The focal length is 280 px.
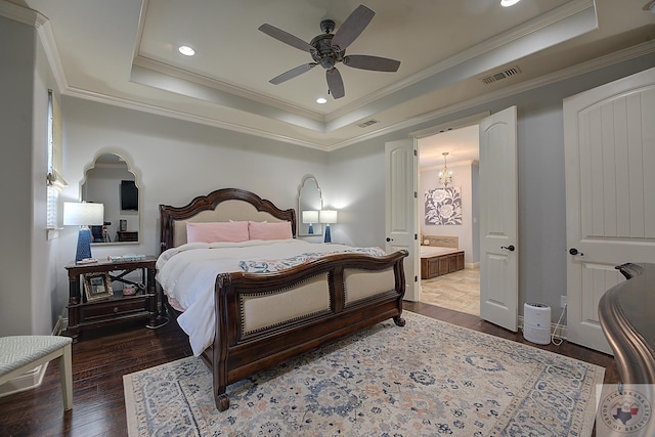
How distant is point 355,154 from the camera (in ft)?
17.0

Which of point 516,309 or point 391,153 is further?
point 391,153

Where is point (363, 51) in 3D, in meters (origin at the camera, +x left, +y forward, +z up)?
(-0.38, 2.97, 1.77)

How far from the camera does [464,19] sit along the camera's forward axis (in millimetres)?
2492

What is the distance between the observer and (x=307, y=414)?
1.71 meters

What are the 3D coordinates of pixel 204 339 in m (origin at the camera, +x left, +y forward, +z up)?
(0.80, 1.83, -0.79)

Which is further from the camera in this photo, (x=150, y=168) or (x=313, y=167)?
(x=313, y=167)

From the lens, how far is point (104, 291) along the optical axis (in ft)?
9.88

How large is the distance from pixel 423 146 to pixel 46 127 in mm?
5827

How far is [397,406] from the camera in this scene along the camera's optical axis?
1.78 metres

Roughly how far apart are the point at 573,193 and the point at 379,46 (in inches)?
93.7

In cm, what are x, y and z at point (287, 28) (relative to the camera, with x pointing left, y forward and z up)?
(38, 263, 179)

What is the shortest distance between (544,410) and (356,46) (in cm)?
335

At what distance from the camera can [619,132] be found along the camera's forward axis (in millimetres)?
2422

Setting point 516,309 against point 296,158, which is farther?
point 296,158

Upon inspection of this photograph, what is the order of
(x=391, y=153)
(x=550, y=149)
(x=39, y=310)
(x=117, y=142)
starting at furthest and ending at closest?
(x=391, y=153) > (x=117, y=142) > (x=550, y=149) > (x=39, y=310)

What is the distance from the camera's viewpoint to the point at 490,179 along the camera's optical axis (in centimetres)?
327

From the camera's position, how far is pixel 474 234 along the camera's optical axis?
282 inches

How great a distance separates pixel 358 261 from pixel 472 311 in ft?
6.69

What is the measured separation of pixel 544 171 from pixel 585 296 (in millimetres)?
1269

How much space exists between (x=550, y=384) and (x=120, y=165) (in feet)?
15.8

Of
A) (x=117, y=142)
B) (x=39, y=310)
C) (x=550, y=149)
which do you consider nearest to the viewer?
(x=39, y=310)

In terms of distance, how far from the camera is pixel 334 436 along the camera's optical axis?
5.06 ft
